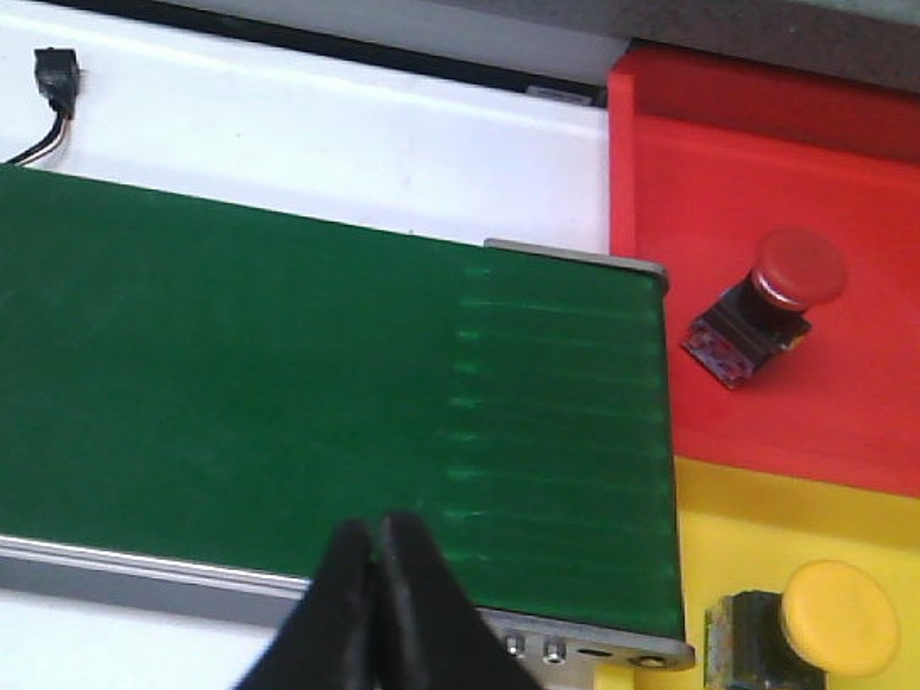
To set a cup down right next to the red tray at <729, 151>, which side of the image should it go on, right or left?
Right

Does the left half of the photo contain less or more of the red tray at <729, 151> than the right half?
Less

